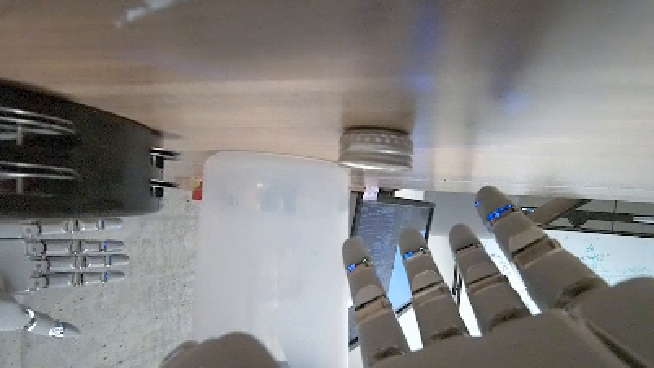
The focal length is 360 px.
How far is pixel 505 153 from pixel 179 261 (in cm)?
124.0

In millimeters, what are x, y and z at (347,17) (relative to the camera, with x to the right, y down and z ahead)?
(5, -30, 78)

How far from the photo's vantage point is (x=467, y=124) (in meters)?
0.152

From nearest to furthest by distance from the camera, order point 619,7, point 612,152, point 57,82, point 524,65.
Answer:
1. point 619,7
2. point 524,65
3. point 57,82
4. point 612,152

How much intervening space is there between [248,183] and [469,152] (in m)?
0.175

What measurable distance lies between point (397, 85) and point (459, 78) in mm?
18

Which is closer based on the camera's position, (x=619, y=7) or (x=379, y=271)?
(x=619, y=7)

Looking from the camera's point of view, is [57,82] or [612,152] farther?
[612,152]

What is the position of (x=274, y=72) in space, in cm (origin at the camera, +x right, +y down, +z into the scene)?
(-1.5, -2.9, 11.5)

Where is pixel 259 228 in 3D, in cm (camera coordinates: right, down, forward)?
(-5.4, 3.5, 29.8)

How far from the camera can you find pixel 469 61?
91 mm

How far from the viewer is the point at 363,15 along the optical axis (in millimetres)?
76

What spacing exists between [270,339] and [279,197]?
107 mm

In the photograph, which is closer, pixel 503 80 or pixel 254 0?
pixel 254 0

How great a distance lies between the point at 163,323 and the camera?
3.974 ft

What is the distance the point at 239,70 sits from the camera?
0.117m

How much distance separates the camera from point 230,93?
0.464 ft

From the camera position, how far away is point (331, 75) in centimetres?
11.2

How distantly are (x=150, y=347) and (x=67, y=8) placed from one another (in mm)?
1297

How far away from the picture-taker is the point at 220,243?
0.306 metres

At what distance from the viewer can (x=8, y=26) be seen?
0.341 ft

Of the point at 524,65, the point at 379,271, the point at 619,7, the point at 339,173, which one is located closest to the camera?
the point at 619,7

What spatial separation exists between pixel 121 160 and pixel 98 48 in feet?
0.347
